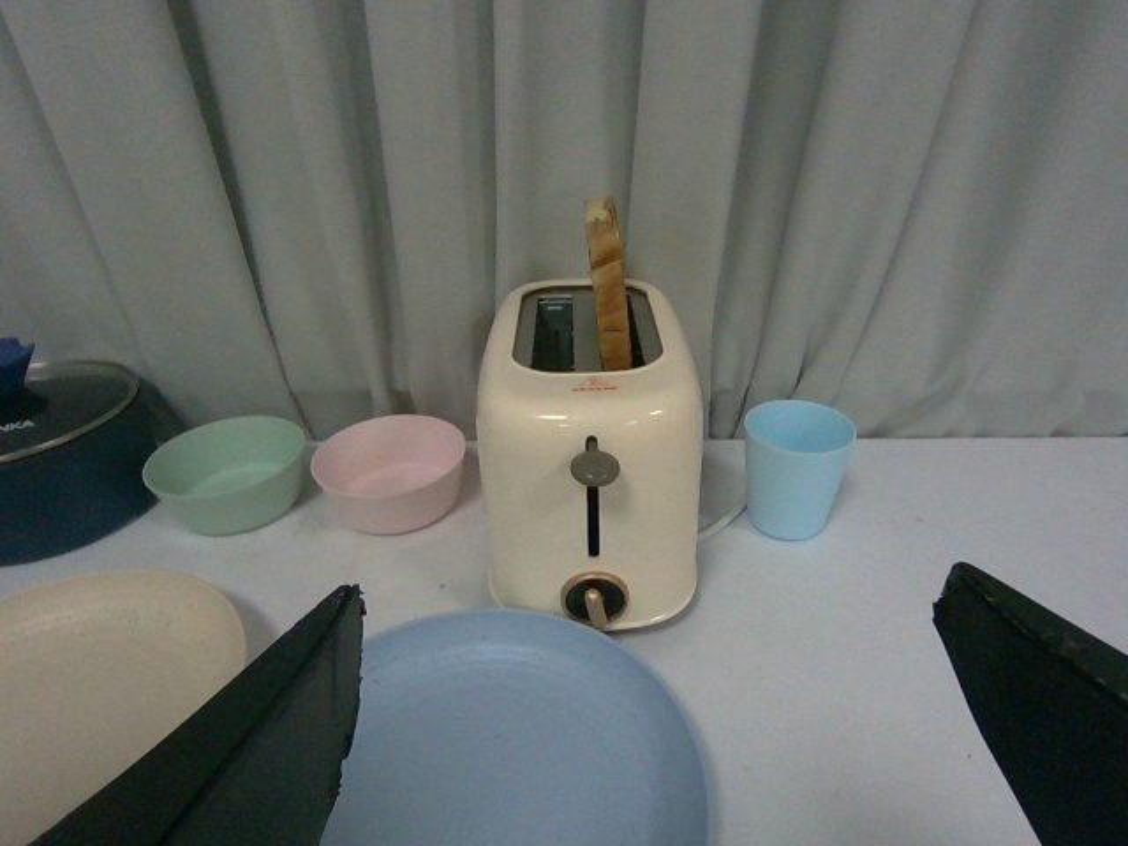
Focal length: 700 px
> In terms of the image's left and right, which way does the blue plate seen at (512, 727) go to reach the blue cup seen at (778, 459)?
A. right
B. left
A
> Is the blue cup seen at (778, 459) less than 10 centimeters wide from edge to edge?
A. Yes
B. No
A
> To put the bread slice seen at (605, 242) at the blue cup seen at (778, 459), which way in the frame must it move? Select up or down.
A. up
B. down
B
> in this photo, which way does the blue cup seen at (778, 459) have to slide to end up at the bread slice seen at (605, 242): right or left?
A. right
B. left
B
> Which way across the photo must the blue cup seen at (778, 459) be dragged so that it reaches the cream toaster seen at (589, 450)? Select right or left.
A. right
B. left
B
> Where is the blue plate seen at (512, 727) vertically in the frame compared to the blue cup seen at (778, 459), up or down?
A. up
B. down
B
